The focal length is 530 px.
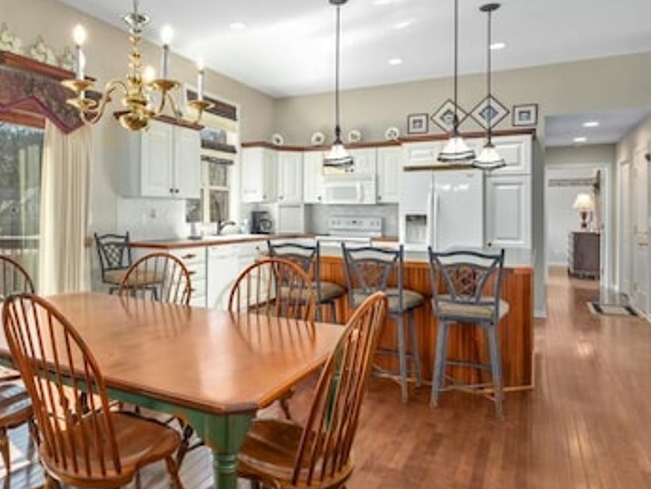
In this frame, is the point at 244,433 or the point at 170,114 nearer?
the point at 244,433

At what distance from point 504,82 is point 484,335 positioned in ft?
14.2

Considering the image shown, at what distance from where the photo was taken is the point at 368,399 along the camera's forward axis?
3763 millimetres

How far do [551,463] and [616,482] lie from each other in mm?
256

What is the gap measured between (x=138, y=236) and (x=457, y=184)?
146 inches

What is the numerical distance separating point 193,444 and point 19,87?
9.54 ft

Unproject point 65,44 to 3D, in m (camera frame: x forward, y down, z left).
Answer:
(4.14, -1.74, 2.26)

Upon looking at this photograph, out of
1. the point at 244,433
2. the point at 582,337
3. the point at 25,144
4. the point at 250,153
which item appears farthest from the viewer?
the point at 250,153

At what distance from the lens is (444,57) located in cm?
647

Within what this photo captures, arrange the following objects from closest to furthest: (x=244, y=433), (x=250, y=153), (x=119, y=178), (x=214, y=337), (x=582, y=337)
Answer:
(x=244, y=433)
(x=214, y=337)
(x=119, y=178)
(x=582, y=337)
(x=250, y=153)

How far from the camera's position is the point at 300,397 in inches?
144

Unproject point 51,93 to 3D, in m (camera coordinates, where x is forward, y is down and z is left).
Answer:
(3.90, -1.23, 2.23)

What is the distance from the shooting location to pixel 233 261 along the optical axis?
19.6 feet

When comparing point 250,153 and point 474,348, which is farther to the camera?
point 250,153

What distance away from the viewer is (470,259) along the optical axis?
367 cm

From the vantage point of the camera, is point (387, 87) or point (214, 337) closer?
point (214, 337)

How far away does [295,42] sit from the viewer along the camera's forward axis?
18.4 feet

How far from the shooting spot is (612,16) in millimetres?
5486

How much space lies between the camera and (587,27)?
5.76 metres

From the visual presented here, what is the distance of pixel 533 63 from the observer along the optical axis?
7002 mm

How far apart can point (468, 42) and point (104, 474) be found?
5685 millimetres

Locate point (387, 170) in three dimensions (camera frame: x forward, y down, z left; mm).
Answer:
(7310, -993, -752)

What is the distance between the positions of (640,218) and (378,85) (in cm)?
367
